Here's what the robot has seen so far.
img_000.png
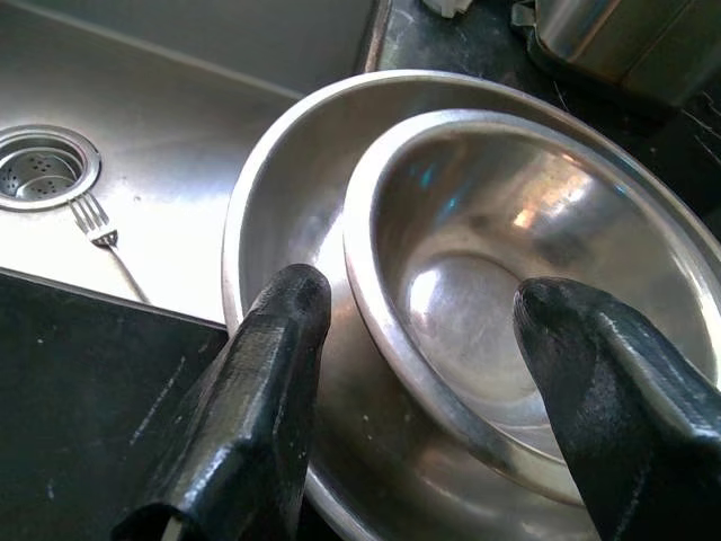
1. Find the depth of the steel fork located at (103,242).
0.391 metres
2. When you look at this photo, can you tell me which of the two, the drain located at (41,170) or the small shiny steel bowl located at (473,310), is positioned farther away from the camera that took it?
the drain
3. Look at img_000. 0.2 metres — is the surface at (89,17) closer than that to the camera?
no
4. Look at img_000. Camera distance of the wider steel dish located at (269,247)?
0.126 metres
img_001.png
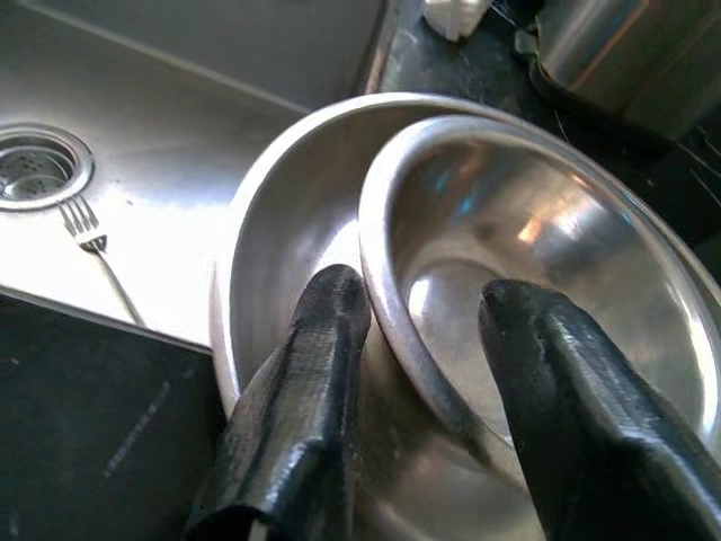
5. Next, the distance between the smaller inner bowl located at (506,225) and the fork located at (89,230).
0.364 metres
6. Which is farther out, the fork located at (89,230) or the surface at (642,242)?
the fork located at (89,230)
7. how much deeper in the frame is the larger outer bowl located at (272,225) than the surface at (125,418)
0.025 metres
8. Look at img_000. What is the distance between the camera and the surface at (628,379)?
0.064 metres
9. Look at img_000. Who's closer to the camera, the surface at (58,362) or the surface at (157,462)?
the surface at (157,462)
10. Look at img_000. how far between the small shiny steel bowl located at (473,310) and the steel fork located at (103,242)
0.352 metres
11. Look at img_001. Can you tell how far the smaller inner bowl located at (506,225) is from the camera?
0.169 metres
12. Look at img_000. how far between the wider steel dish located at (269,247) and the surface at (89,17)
0.538 metres
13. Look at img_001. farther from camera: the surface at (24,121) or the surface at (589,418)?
the surface at (24,121)
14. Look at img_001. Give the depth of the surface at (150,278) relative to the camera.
0.388 metres
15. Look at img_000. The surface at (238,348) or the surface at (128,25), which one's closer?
the surface at (238,348)
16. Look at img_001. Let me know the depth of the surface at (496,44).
0.303 metres
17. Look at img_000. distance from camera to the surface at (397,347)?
0.093 metres
